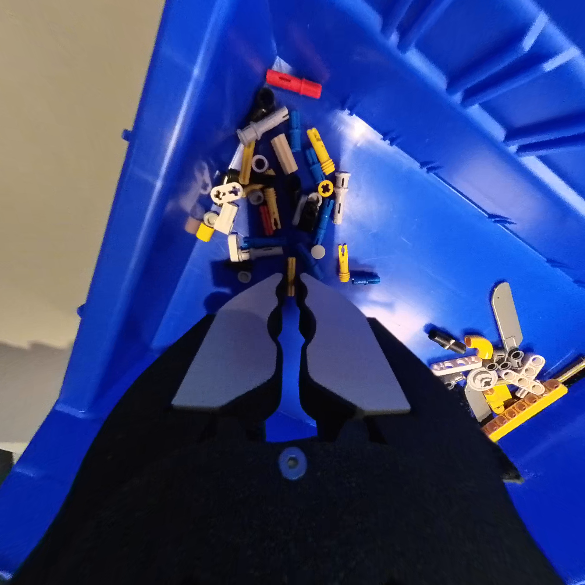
If I'm looking through this camera, how far away is the surface at (112, 443)? Report lengths in inches. Answer: Maybe 2.2 inches.
How far are the surface at (177, 380) and the surface at (410, 317) from each other? Report lengths in inches. Answer: About 5.4 inches apart.
what is distance of the surface at (410, 317) to the camera
Report lengths in inches. Answer: The camera is 6.1 inches from the surface at (410, 317).
